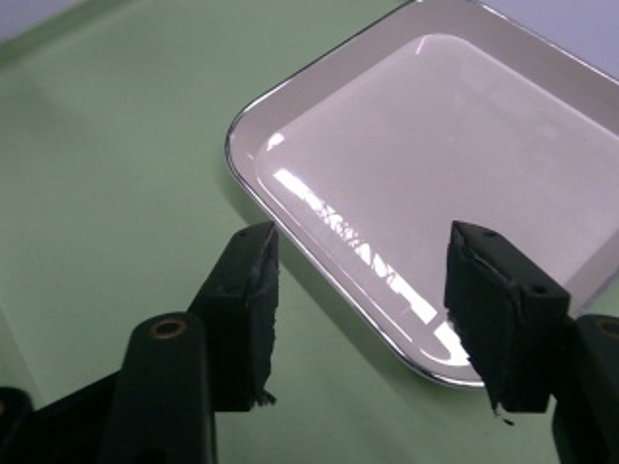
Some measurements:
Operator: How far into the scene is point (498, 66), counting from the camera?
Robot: 205 mm.
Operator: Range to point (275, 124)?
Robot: 203 mm.
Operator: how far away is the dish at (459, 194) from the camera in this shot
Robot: 176 mm.
